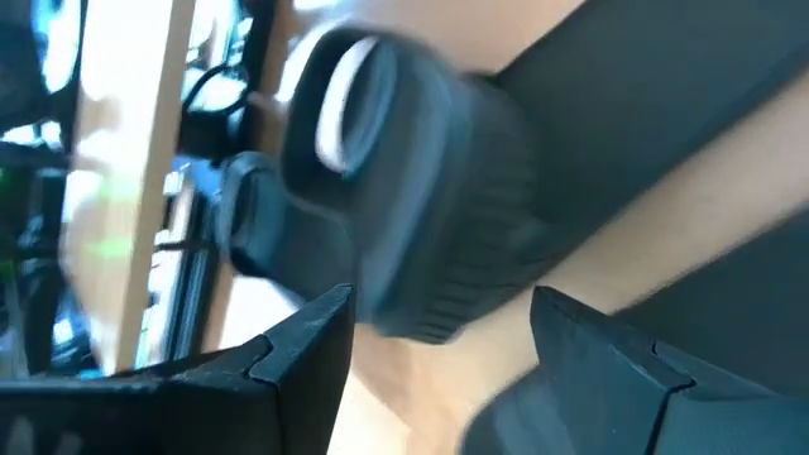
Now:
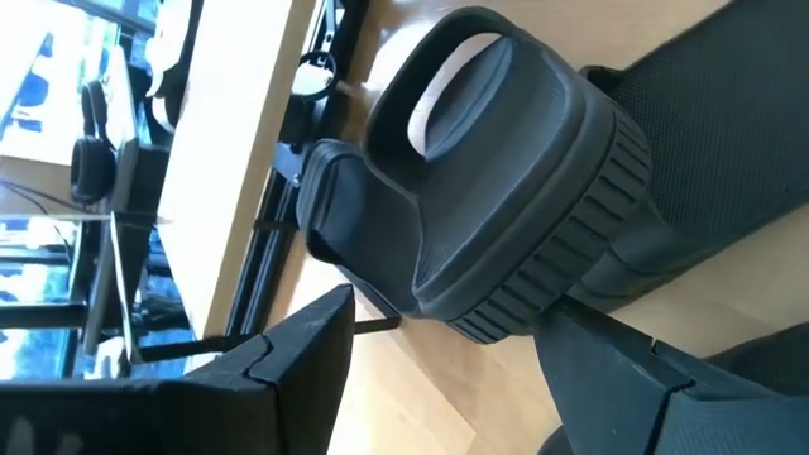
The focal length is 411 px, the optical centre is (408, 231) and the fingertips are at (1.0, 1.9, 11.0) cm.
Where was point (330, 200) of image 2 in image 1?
[253, 215]
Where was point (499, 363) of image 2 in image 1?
[425, 364]
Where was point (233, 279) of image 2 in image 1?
[140, 303]
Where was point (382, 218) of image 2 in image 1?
[303, 230]
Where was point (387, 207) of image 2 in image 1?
[307, 220]
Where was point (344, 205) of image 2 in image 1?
[266, 220]
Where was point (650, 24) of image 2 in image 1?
[523, 25]
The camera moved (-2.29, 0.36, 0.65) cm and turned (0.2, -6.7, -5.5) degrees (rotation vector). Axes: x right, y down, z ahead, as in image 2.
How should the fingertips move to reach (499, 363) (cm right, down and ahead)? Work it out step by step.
In image 1: (425, 364)
Lens distortion: small
Without the rotation = (425, 364) rotated by (-0.2, 6.7, 5.5) degrees = (460, 370)
Disparity in x = 460 - 499 = -39 px
Pixels from centre = 460 - 408 = 52 px
Depth = (focal length × move right - pixels from centre × move ahead) / disparity = (411 × (-2.29) - 52 × 0.65) / (-39) = (-941.19 - 33.8) / (-39) = -974.99 / (-39) = 25.0 cm
Right of the camera = (x - centre x) × depth / focal length = (499 - 408) × 25.0 / 411 = 5.5 cm
Down from the camera = (y - centre y) × depth / focal length = (363 - 231) × 25.0 / 411 = 8.0 cm
From the fingertips = (right, down, depth) - fingertips = (5.5, 8.0, 25.0) - (1.0, 1.9, 11.0) = (4.5, 6.1, 14.0) cm
Between the fingers? no
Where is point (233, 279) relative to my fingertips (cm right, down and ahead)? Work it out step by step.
In image 1: (140, 303)
Lens distortion: small
Without the rotation = (140, 303) rotated by (-0.2, 6.7, 5.5) degrees = (199, 278)
Disparity in x = 199 - 233 = -34 px
Pixels from centre = 199 - 408 = -209 px
Depth = (focal length × move right - pixels from centre × move ahead) / disparity = (411 × (-2.29) - (-209) × 0.65) / (-34) = (-941.19 - (-135.85)) / (-34) = -805.34 / (-34) = 23.7 cm
Right of the camera = (x - centre x) × depth / focal length = (233 - 408) × 23.7 / 411 = -10.1 cm
Down from the camera = (y - centre y) × depth / focal length = (279 - 231) × 23.7 / 411 = 2.8 cm
From the fingertips = (right, down, depth) - fingertips = (-10.1, 2.8, 23.7) - (1.0, 1.9, 11.0) = (-11.1, 0.9, 12.7) cm
Between the fingers? no
